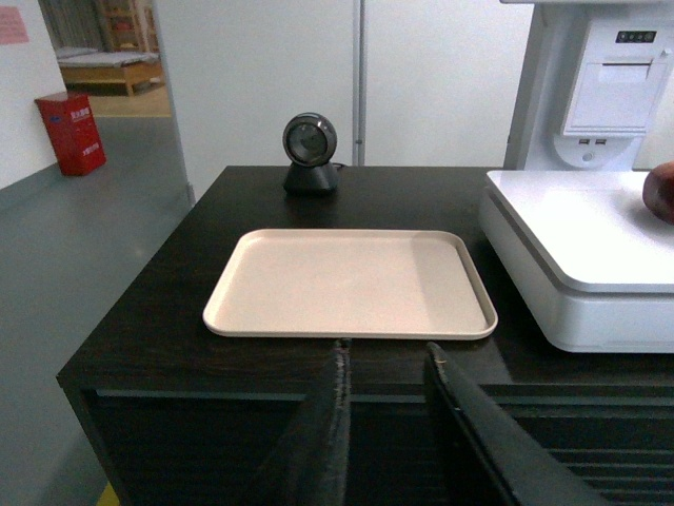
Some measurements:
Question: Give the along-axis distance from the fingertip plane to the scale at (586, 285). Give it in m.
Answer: Approximately 0.22 m

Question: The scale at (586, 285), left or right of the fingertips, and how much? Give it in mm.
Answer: Right by 191 mm

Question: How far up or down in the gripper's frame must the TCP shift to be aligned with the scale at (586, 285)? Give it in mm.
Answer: Down by 125 mm

